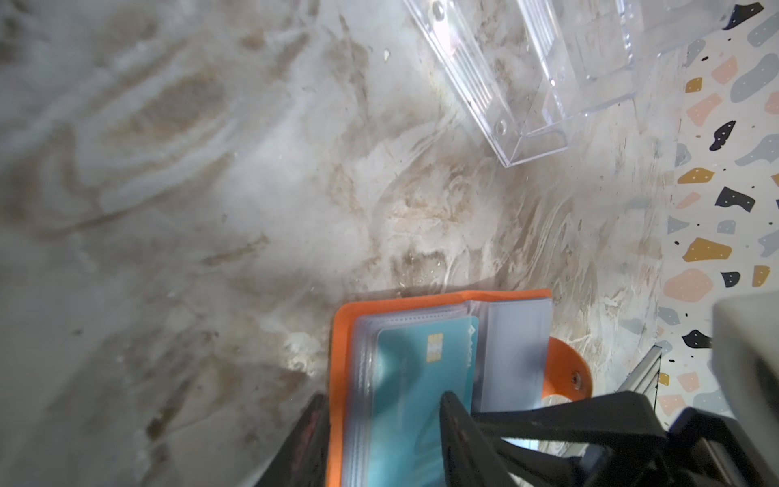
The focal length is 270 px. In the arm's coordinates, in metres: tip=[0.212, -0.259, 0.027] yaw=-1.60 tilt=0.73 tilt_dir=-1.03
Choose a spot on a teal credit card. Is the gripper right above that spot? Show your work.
Teal credit card: pixel (417, 380)
Spot straight below the gripper: (368, 403)
Gap right in the picture ≈ 0.022 m
Gap up in the picture ≈ 0.002 m
Picture right, in the arm's axes = (cos(yaw), sin(yaw)) = (cos(-1.60), sin(-1.60)) = (-0.029, -1.000)
Picture up, in the arm's axes = (-sin(yaw), cos(yaw)) = (1.000, -0.029)
Move = gap right × picture right + gap up × picture up = 0.022 × (-0.029, -1.000) + 0.002 × (1.000, -0.029) = (0.001, -0.022) m
Target = tip + move = (0.212, -0.259) + (0.001, -0.022) = (0.213, -0.281) m
Distance to move = √(0.001² + (-0.022)²) = 0.022 m
Lined up (within 0.02 m)? 0.022 ≥ 0.02, so no
